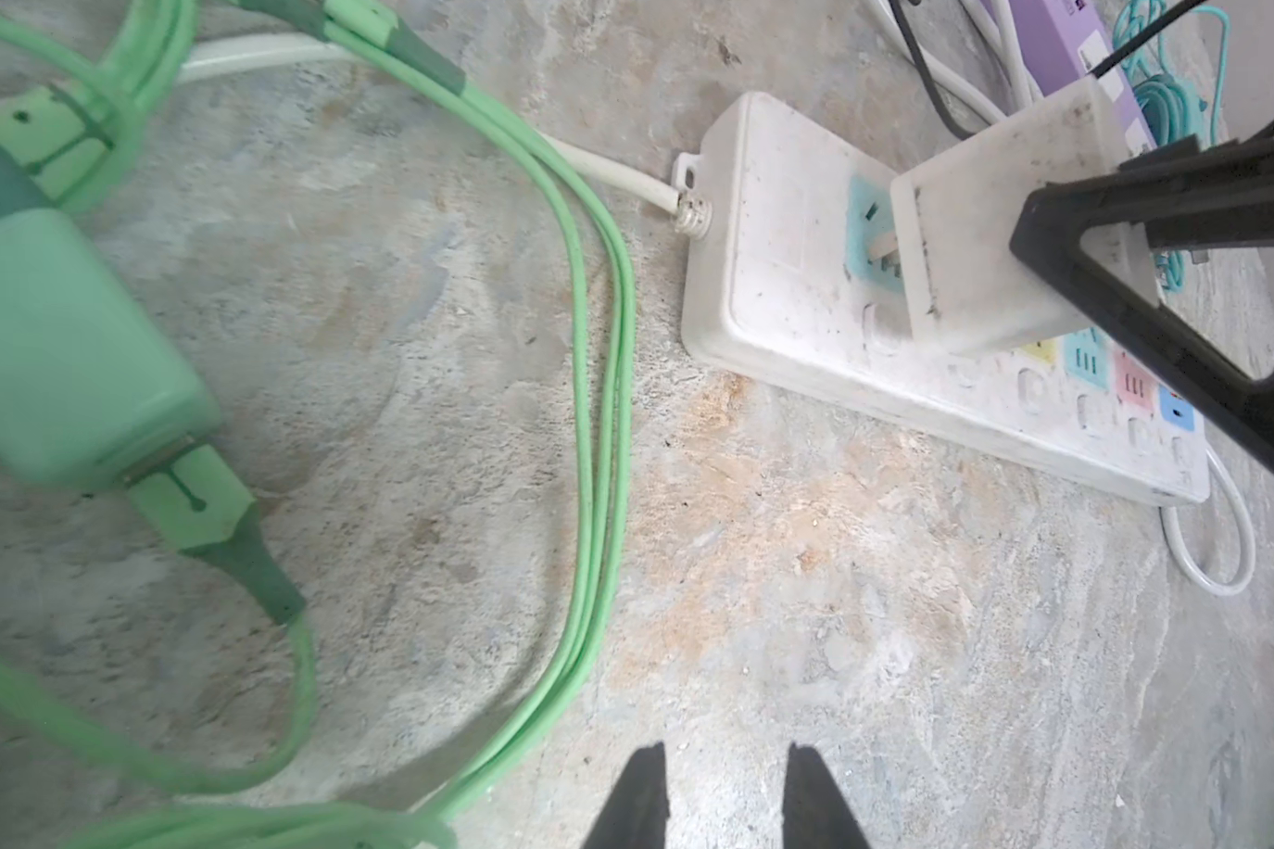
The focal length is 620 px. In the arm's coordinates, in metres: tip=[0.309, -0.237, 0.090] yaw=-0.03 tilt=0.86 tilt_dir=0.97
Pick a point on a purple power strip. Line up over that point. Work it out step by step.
Purple power strip: at (1065, 43)
Where the gripper would land: (551, 697)
Offset right in the picture ~ 0.233 m
Offset up in the picture ~ 0.270 m
Picture right, in the arm's axes = (cos(yaw), sin(yaw)) = (cos(-0.03), sin(-0.03)) = (1.000, -0.030)
Picture up, in the arm's axes = (-sin(yaw), cos(yaw)) = (0.030, 1.000)
Move = offset right * picture right + offset up * picture up = 0.233 * (1.000, -0.030) + 0.270 * (0.030, 1.000) = (0.241, 0.263) m
New position = tip + move = (0.309, -0.237) + (0.241, 0.263) = (0.550, 0.026) m
Distance to move = sqrt(0.241**2 + 0.263**2) = 0.357 m
Already lined up (within 0.02 m)? 0.357 >= 0.02, so no
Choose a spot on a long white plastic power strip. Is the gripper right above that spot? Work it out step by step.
Long white plastic power strip: at (794, 312)
Where the gripper would land: (551, 697)
Offset right in the picture ~ 0.059 m
Offset up in the picture ~ 0.101 m
Picture right, in the arm's axes = (cos(yaw), sin(yaw)) = (cos(-0.03), sin(-0.03)) = (1.000, -0.030)
Picture up, in the arm's axes = (-sin(yaw), cos(yaw)) = (0.030, 1.000)
Move = offset right * picture right + offset up * picture up = 0.059 * (1.000, -0.030) + 0.101 * (0.030, 1.000) = (0.062, 0.099) m
New position = tip + move = (0.309, -0.237) + (0.062, 0.099) = (0.371, -0.138) m
Distance to move = sqrt(0.062**2 + 0.099**2) = 0.117 m
Lined up (within 0.02 m)? 0.117 >= 0.02, so no
